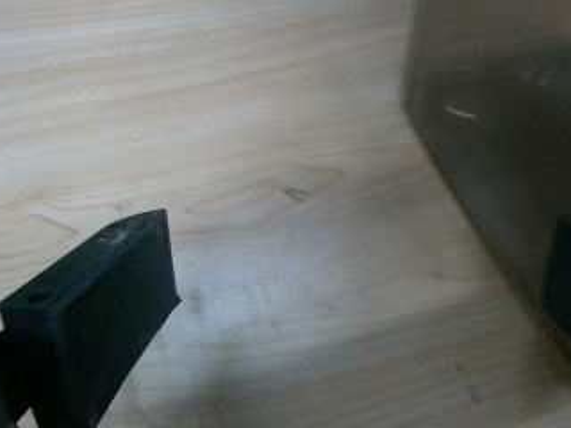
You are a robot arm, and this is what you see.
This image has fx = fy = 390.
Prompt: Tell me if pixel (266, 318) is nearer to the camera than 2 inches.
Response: no

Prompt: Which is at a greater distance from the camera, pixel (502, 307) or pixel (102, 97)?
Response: pixel (102, 97)

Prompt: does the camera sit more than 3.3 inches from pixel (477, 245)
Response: yes

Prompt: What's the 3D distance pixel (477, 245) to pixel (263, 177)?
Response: 3.3 inches

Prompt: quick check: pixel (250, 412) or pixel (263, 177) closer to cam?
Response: pixel (250, 412)

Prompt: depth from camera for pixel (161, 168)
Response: 6.1 inches

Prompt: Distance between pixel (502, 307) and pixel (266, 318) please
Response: 3.1 inches

